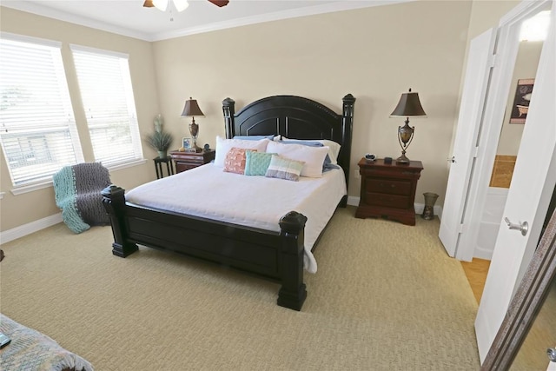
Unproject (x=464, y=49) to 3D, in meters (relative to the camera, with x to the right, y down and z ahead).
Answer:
(2.08, -1.51, 3.05)

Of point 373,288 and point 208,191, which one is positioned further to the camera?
point 208,191

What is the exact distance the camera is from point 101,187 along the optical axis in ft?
12.4

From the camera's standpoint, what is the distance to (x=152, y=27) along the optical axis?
4.16m

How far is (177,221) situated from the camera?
234 centimetres

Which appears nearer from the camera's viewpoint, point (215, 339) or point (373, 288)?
point (215, 339)

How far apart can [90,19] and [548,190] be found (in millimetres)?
5026

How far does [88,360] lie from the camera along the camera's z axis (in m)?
1.65

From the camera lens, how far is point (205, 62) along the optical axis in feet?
14.3

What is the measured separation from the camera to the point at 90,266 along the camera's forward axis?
8.55ft

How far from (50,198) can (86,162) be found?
62 cm

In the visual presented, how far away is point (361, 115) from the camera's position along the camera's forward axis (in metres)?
3.62

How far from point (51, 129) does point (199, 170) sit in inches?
78.4

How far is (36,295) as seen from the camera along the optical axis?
2209 mm

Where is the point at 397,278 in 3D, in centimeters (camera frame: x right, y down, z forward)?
(102, 80, 234)

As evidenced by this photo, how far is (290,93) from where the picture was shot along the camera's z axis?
390cm

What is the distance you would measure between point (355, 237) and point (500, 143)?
167 centimetres

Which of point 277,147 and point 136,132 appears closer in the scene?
point 277,147

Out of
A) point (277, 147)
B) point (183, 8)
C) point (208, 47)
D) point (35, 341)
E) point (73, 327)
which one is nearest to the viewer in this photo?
point (35, 341)

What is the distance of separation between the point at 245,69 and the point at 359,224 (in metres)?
2.76

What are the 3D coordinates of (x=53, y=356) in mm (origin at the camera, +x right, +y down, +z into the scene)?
(-850, 648, 1036)

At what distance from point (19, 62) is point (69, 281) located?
2642 mm

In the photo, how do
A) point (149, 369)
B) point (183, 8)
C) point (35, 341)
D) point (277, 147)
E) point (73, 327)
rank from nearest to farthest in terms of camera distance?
point (35, 341), point (149, 369), point (73, 327), point (183, 8), point (277, 147)
